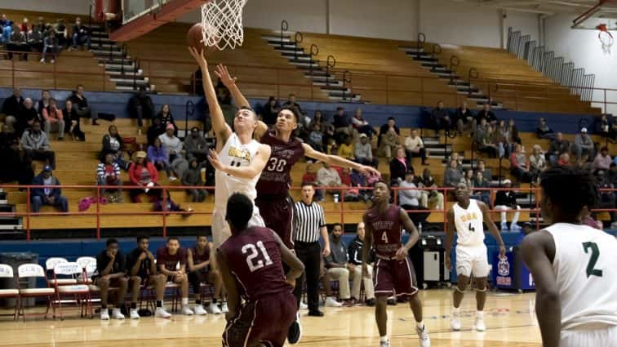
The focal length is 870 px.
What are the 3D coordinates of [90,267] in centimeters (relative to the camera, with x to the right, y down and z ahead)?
(-390, 168, 1556)

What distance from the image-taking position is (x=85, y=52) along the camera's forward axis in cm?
2366

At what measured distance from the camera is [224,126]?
7.66 metres

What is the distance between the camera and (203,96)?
2308 centimetres

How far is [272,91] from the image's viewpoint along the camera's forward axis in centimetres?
2567

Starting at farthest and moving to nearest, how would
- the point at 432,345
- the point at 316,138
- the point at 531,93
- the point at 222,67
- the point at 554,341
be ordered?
the point at 531,93 → the point at 316,138 → the point at 432,345 → the point at 222,67 → the point at 554,341

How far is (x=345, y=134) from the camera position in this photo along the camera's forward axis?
22516 mm

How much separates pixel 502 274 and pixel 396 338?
8.40 metres

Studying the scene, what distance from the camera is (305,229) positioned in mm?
14148

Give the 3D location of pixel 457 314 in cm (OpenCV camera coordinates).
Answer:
(212, 201, 1235)

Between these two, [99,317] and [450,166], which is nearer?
[99,317]

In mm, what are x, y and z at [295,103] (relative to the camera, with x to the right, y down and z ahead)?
(-333, -1846, 22844)

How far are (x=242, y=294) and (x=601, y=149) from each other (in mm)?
22099

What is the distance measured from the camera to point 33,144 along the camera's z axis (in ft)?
60.8

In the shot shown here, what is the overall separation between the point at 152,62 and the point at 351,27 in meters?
9.73

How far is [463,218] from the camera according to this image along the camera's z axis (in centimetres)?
1262

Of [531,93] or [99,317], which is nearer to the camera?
[99,317]

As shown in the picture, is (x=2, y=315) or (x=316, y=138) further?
(x=316, y=138)

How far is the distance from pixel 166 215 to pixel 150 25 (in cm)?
511

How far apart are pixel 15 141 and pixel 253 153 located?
11.5 m

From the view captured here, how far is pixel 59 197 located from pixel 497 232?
882 cm

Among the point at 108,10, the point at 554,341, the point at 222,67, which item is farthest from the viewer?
the point at 108,10

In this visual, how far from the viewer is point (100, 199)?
17734 millimetres
